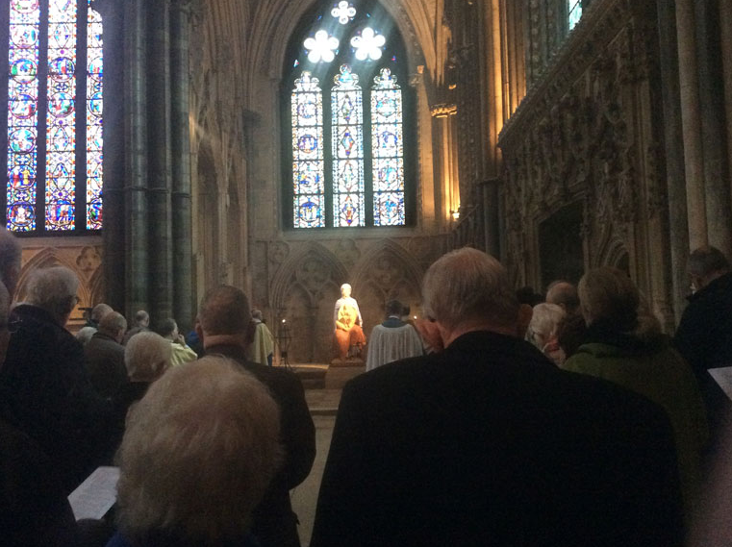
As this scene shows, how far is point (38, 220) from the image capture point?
55.4 ft

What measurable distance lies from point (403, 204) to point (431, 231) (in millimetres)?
1357

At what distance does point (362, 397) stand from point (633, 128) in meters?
5.59

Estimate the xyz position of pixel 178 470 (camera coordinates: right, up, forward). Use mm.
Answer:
(-300, -316, 1264)

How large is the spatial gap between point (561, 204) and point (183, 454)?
26.8ft

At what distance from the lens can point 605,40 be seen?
7.20 meters

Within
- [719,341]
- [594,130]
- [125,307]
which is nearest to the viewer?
[719,341]

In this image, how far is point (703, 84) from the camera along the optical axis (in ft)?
17.1

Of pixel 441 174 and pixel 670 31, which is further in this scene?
pixel 441 174

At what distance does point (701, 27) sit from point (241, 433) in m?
4.96

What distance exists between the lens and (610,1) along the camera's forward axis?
6776 millimetres

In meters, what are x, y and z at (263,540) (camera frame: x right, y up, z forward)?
(-0.33, -0.86, 2.53)

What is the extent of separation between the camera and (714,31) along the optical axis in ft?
17.0

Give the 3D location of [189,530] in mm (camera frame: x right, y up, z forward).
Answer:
(-281, -407, 1253)

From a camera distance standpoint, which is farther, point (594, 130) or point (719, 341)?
point (594, 130)

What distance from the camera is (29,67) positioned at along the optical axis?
1708cm

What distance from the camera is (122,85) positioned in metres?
12.2

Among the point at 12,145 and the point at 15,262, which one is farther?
the point at 12,145

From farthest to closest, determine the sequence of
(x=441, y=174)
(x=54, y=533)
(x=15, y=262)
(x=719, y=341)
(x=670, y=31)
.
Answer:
(x=441, y=174), (x=670, y=31), (x=719, y=341), (x=15, y=262), (x=54, y=533)

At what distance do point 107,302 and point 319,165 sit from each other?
1193 centimetres

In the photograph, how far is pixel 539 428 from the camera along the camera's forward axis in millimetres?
1488

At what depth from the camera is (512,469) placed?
1482 millimetres

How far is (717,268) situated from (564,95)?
5343 mm
